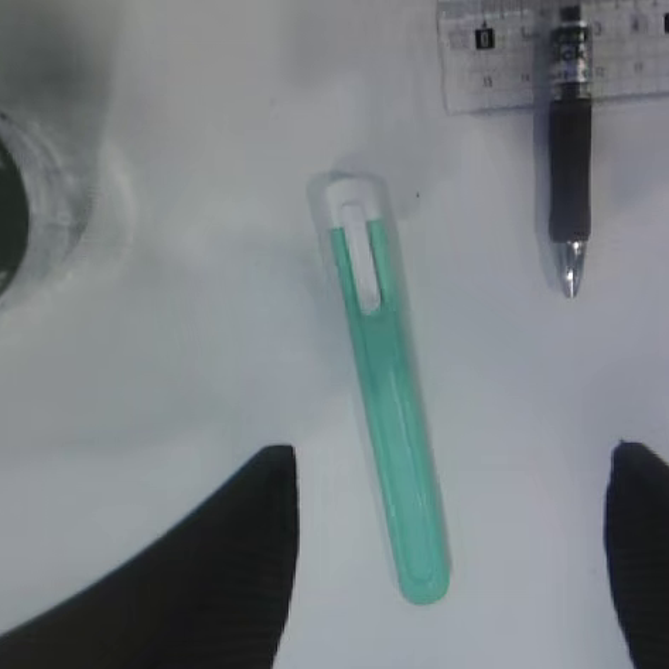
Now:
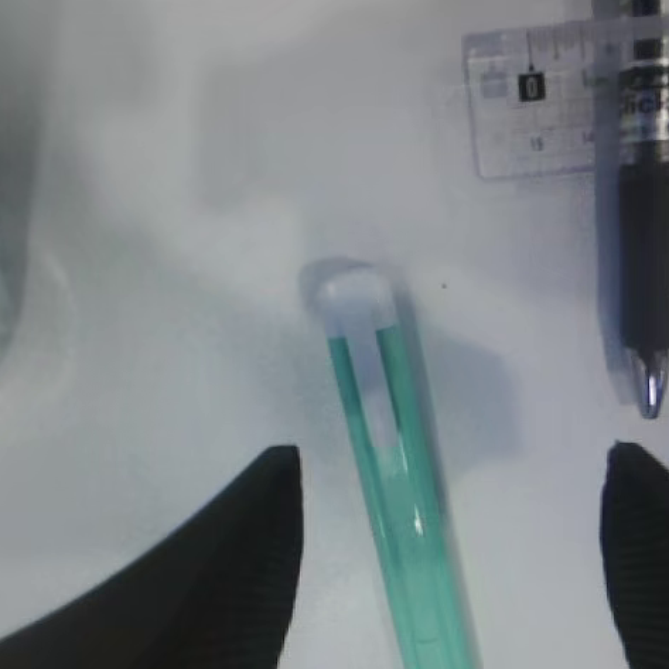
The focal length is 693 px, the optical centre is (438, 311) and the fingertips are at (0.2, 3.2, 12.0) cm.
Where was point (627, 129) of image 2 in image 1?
[554, 73]
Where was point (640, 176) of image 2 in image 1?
[563, 108]
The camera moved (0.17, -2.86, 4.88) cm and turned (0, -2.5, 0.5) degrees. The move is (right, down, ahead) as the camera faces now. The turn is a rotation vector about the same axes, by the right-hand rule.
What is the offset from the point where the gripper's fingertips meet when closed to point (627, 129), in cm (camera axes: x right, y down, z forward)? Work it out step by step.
Match in image 1: (554, 73)
Lens distortion: small
Corrected for the turn = (554, 73) rotated by (0, 2.5, -0.5) degrees = (583, 70)
Disparity in y = 70 - 129 = -59 px
Pixels from centre = 70 - 311 = -241 px
Depth = (focal length × move down - pixels from centre × move ahead) / disparity = (693 × (-2.86) - (-241) × 4.88) / (-59) = (-1981.98 - (-1176.08)) / (-59) = -805.9 / (-59) = 13.7 cm
Right of the camera = (x - centre x) × depth / focal length = (627 - 438) × 13.7 / 693 = 3.7 cm
Down from the camera = (y - centre y) × depth / focal length = (129 - 311) × 13.7 / 693 = -3.6 cm
Offset = (right, down, depth) - fingertips = (3.7, -3.6, 13.7) - (0.2, 3.2, 12.0) = (3.5, -6.8, 1.7) cm
Between the fingers? no
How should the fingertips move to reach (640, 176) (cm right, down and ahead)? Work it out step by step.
Match in image 1: (563, 108)
Lens distortion: small
Corrected for the turn = (563, 108) rotated by (0, 2.5, -0.5) degrees = (593, 105)
Disparity in y = 105 - 176 = -71 px
Pixels from centre = 105 - 311 = -206 px
Depth = (focal length × move down - pixels from centre × move ahead) / disparity = (693 × (-2.86) - (-206) × 4.88) / (-71) = (-1981.98 - (-1005.28)) / (-71) = -976.7 / (-71) = 13.8 cm
Right of the camera = (x - centre x) × depth / focal length = (640 - 438) × 13.8 / 693 = 4.0 cm
Down from the camera = (y - centre y) × depth / focal length = (176 - 311) × 13.8 / 693 = -2.7 cm
Offset = (right, down, depth) - fingertips = (4.0, -2.7, 13.8) - (0.2, 3.2, 12.0) = (3.8, -5.9, 1.8) cm
Between the fingers? no
